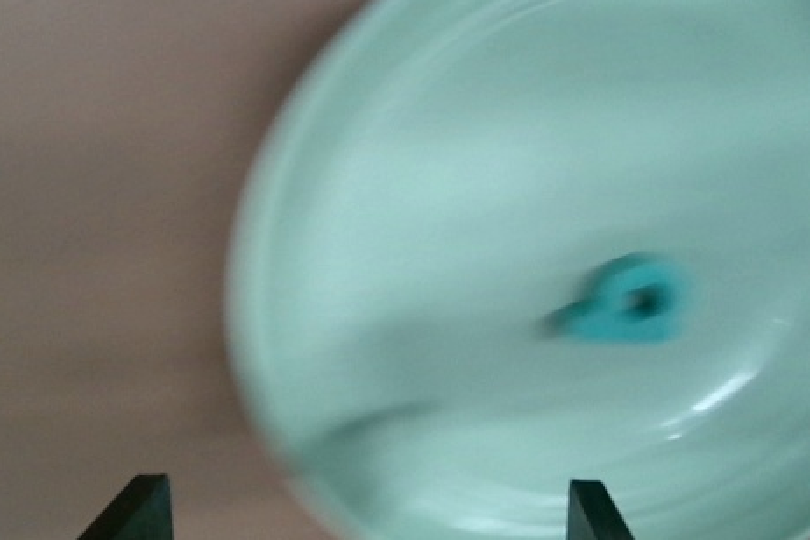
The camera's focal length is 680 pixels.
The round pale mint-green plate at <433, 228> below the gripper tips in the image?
No.
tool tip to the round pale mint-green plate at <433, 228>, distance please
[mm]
Approx. 68 mm.
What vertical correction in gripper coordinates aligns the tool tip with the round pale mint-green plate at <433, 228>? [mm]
Up by 63 mm.
